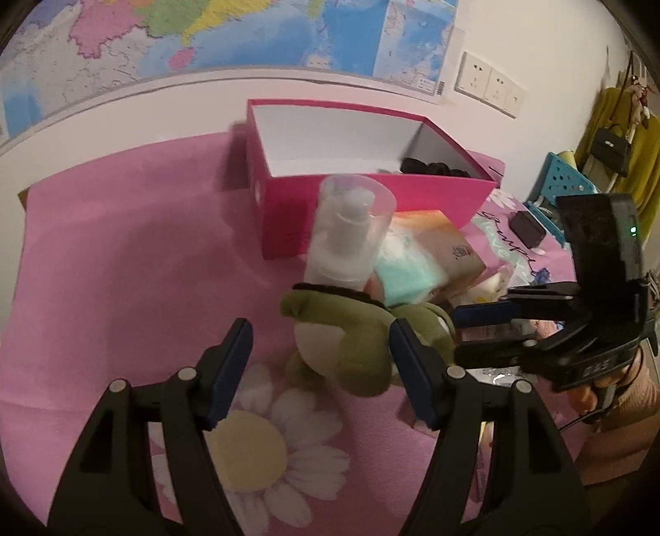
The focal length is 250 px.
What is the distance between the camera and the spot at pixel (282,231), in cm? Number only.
21

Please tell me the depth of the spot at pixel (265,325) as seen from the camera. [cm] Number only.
19

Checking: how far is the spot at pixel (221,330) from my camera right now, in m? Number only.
0.18

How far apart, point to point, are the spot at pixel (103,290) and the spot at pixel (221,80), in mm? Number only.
285

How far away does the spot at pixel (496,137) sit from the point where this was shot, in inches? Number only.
18

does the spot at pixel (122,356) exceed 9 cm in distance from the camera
Yes.

